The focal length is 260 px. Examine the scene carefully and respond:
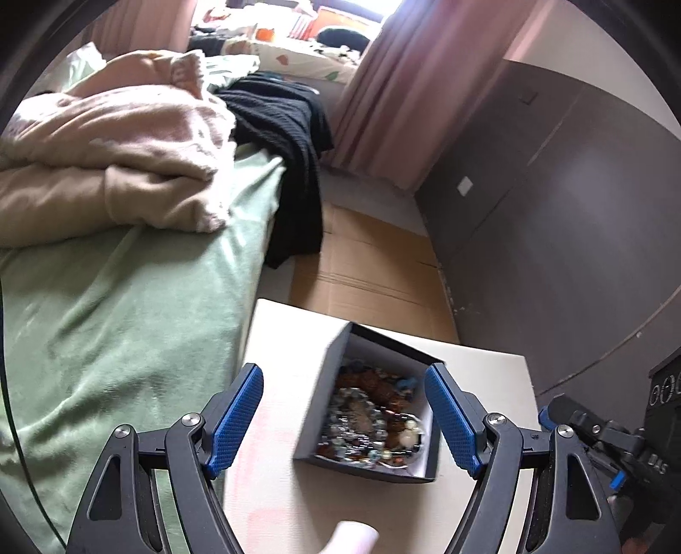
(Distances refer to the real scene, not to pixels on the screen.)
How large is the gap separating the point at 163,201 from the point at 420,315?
36.61 inches

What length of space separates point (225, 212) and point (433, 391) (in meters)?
0.316

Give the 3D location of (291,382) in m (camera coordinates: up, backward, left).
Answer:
(-0.078, -0.224, 0.046)

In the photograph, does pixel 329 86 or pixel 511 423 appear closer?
pixel 511 423

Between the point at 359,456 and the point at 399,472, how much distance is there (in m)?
0.042

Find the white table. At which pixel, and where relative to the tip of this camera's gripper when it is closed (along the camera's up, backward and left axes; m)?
(290, 375), offset (-0.037, -0.096, 0.048)

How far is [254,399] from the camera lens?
100 millimetres

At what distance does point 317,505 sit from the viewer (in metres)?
0.164

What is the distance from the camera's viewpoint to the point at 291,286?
0.850 metres

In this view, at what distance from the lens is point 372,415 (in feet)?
0.680

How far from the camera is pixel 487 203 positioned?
973mm

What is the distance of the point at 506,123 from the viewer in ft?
2.792

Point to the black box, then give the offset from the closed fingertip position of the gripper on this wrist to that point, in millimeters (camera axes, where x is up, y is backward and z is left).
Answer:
[375,409], offset (-63, -80, -28)

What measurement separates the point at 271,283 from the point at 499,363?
0.688 meters

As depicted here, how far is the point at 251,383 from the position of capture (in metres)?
0.099

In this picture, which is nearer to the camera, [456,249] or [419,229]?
[456,249]

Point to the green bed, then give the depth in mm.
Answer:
(128, 298), 196 mm

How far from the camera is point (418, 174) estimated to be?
4.677ft

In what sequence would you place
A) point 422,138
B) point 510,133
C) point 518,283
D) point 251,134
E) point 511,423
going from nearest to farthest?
1. point 511,423
2. point 251,134
3. point 518,283
4. point 510,133
5. point 422,138

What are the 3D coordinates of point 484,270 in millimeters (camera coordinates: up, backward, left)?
(102, -940, -566)
